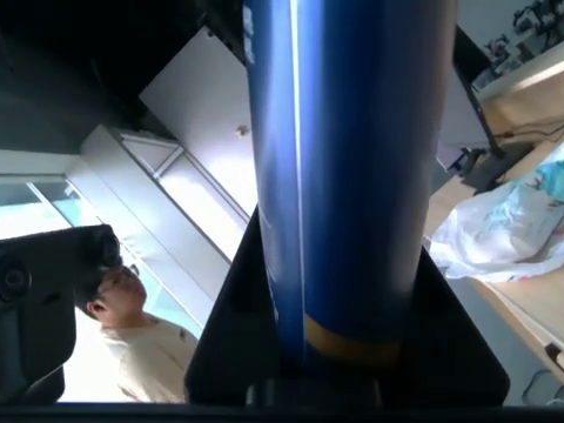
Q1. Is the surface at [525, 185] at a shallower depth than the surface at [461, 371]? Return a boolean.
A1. false

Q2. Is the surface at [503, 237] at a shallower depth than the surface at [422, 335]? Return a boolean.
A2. false

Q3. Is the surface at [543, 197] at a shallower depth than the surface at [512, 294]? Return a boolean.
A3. false

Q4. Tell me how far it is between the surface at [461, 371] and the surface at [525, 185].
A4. around 72.7 cm

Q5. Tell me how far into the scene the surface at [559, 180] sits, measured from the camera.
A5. around 66.3 cm

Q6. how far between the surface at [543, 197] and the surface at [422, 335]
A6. around 72.5 cm

